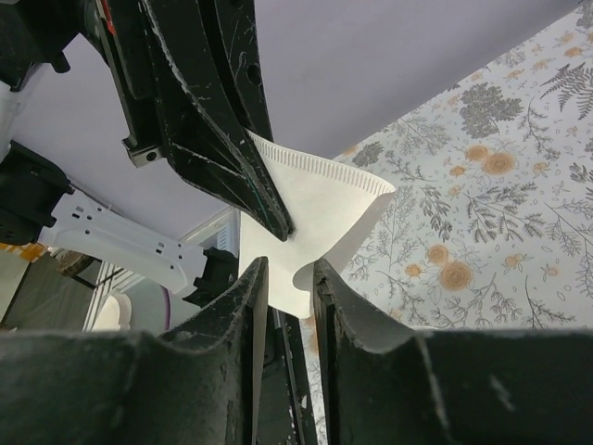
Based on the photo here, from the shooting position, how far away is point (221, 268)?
0.53 metres

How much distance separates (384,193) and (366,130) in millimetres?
654

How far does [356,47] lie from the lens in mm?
647

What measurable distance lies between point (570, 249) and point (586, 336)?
1.506 feet

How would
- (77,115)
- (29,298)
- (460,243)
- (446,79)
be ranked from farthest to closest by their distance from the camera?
(29,298), (446,79), (77,115), (460,243)

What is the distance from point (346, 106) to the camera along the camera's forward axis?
723 millimetres

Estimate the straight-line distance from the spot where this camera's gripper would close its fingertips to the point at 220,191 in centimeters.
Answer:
7.7

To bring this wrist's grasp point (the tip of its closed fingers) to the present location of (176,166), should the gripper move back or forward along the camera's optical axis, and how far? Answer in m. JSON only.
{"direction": "forward", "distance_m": 0.057}

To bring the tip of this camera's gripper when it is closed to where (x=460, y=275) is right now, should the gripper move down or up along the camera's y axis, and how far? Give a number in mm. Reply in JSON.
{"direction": "down", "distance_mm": 48}

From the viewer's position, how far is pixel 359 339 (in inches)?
2.71

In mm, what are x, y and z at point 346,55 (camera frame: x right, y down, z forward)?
(94, -305, 654)

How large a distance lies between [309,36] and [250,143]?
53.2cm

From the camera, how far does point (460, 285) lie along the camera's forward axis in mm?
447

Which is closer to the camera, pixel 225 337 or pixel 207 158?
pixel 225 337

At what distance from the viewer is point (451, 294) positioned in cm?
44.7

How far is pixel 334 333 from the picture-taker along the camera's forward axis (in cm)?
8.7

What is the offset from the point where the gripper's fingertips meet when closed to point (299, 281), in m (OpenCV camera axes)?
(0.005, 0.015, 0.058)

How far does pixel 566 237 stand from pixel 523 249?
4.4cm

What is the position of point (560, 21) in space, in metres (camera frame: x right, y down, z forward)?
(0.436, -0.332, 0.592)

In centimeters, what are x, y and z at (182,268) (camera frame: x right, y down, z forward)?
(-15.2, 6.0, 48.8)

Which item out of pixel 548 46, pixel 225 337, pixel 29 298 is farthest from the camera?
pixel 29 298

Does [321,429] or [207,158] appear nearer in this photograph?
[207,158]

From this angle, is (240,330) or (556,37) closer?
(240,330)

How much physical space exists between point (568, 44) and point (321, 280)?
26.32 inches

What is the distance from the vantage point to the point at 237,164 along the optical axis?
0.18 m

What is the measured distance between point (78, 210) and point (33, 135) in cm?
36.2

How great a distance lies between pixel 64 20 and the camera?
0.23 meters
